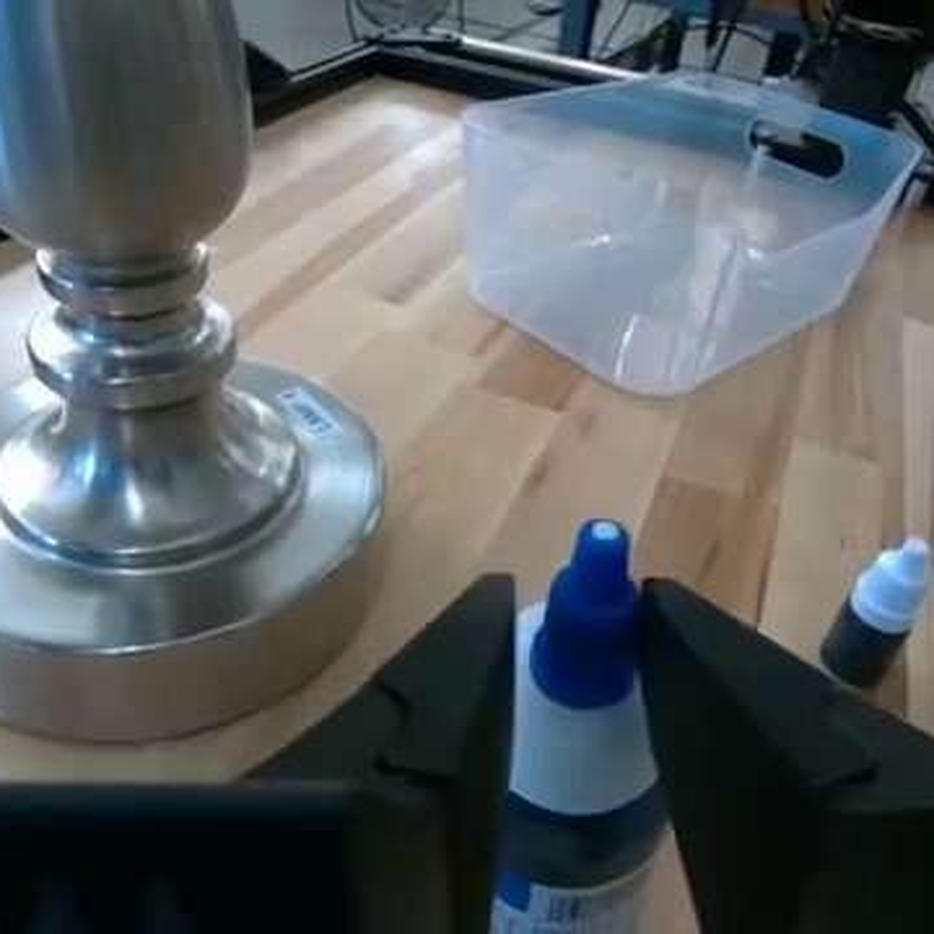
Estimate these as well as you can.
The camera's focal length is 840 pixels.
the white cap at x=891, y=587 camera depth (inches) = 8.9
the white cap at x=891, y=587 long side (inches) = 1.1
